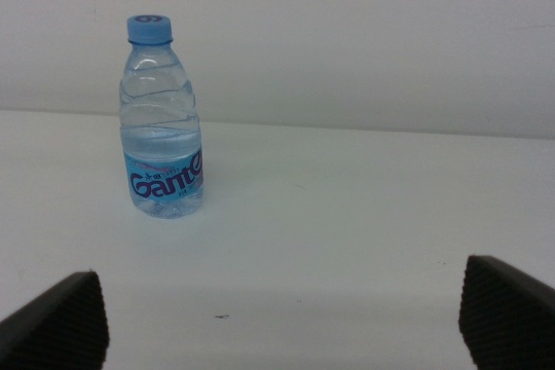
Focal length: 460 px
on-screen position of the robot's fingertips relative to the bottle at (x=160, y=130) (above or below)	below
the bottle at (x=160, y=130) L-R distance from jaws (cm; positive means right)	-9
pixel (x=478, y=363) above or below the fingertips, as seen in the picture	below
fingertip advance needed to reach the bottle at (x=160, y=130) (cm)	26
